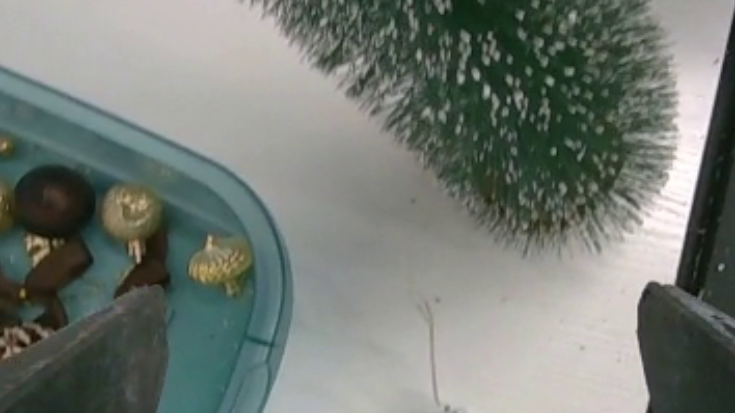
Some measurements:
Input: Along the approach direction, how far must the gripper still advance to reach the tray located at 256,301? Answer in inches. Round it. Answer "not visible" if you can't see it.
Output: 6
